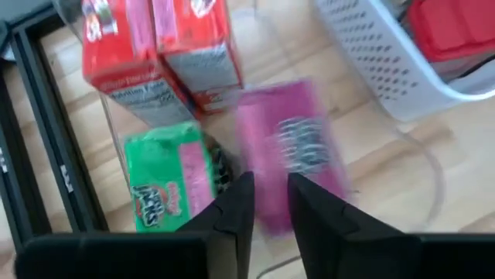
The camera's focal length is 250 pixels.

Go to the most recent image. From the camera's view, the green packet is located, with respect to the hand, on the left.
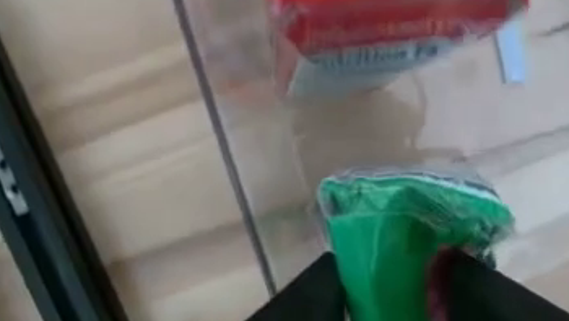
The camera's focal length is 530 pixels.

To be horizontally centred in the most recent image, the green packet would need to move left.
